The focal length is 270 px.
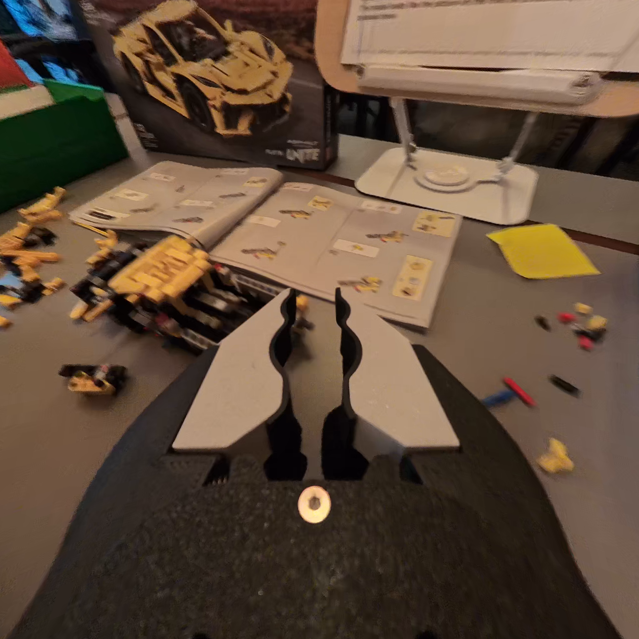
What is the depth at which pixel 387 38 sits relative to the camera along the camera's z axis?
266mm

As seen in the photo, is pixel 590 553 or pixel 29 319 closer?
pixel 590 553

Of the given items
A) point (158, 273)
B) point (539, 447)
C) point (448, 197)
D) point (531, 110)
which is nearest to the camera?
point (539, 447)

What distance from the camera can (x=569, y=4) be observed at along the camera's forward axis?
20.3cm

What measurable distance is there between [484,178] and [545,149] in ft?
5.024

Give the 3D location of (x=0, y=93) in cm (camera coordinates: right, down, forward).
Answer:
(-57.8, -40.9, 48.6)

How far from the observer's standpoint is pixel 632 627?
0.426ft

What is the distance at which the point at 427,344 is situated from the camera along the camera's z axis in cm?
23.1

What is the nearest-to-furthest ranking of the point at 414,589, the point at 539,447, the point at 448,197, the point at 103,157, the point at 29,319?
the point at 414,589 → the point at 539,447 → the point at 29,319 → the point at 448,197 → the point at 103,157

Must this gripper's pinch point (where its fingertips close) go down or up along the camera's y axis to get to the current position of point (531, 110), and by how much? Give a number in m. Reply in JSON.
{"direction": "up", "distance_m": 0.172}

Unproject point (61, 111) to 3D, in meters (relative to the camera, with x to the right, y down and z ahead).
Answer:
(-0.397, -0.320, 0.412)

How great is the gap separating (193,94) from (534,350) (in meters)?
0.567

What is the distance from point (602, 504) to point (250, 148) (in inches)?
22.34

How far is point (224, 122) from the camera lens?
43.3 cm

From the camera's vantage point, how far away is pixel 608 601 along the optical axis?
13.5cm

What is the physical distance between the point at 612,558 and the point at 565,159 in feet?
6.357

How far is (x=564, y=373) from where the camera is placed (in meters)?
0.208

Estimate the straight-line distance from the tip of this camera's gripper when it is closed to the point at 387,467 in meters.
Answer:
0.106

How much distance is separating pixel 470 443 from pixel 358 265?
247mm

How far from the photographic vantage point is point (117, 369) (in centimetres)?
22.0

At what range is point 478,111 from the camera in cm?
237.8

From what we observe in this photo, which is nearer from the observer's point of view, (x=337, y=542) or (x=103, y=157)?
(x=337, y=542)

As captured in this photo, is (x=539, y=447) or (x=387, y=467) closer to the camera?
(x=387, y=467)

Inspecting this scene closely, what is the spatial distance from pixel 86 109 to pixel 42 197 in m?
0.161

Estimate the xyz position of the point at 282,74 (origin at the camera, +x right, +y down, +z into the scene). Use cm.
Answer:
(-4.9, -32.7, 35.9)

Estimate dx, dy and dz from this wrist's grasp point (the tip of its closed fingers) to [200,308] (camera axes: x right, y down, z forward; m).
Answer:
(-0.099, 0.005, 0.073)

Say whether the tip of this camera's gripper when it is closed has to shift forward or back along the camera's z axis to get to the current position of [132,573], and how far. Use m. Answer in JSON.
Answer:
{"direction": "back", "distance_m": 0.111}
